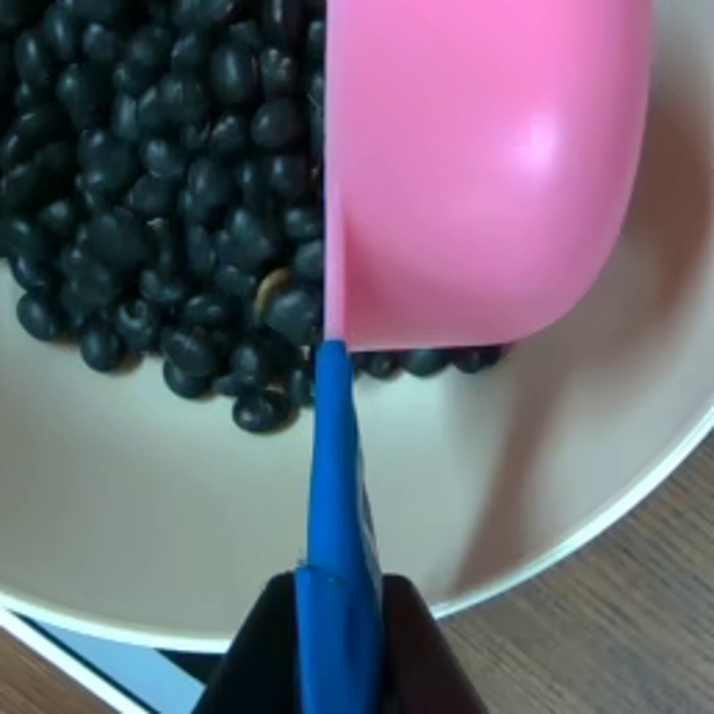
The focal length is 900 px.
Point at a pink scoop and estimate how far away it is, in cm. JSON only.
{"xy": [485, 101], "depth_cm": 9.3}
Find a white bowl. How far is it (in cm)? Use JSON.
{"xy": [81, 493], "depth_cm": 15.2}
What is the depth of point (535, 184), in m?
0.095
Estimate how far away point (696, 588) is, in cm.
22.8
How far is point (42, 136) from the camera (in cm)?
16.5
